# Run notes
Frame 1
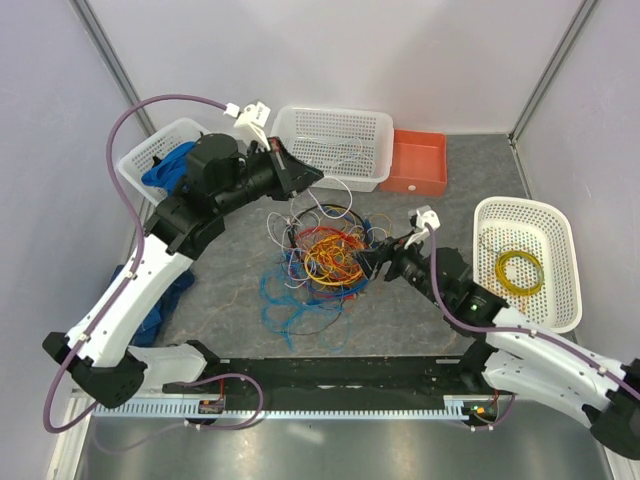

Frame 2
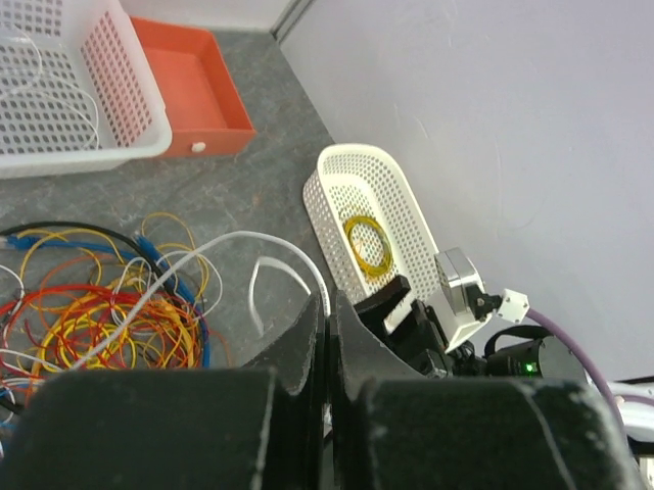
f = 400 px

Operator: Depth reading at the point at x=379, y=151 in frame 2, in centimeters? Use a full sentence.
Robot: The camera sees the point at x=379, y=151 in frame 2 at a depth of 79.5 cm.
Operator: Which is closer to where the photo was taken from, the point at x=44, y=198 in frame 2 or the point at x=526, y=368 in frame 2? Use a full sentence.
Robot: Between the point at x=44, y=198 in frame 2 and the point at x=526, y=368 in frame 2, the one more in the foreground is the point at x=526, y=368 in frame 2.
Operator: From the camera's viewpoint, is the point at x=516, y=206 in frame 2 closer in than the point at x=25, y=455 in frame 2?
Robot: Nope.
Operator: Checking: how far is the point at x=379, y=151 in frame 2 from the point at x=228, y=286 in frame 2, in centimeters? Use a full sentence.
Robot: The actual distance between the point at x=379, y=151 in frame 2 and the point at x=228, y=286 in frame 2 is close to 40.9 cm.
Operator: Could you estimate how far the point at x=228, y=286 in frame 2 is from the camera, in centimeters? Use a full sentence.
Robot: Looking through the camera, the point at x=228, y=286 in frame 2 is about 57.6 cm away.
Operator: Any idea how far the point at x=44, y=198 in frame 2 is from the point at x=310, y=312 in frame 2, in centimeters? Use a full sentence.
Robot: The distance from the point at x=44, y=198 in frame 2 to the point at x=310, y=312 in frame 2 is 48.8 cm.
